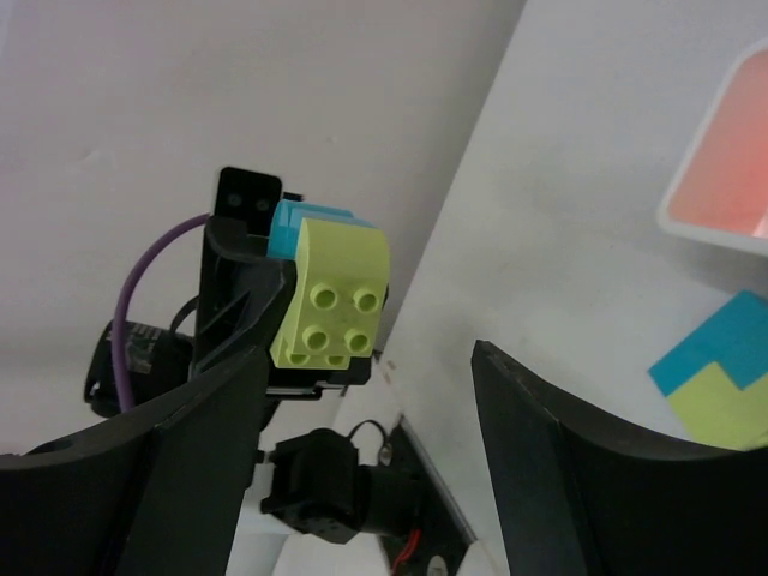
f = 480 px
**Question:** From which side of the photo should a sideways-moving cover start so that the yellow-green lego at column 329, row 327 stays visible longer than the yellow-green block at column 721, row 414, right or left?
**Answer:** right

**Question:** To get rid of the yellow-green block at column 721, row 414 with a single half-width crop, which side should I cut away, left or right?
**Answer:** right

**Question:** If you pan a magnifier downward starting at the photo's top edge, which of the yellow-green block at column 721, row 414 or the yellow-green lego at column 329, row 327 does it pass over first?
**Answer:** the yellow-green lego

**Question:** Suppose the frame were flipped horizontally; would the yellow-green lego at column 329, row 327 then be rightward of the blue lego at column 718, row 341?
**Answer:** yes

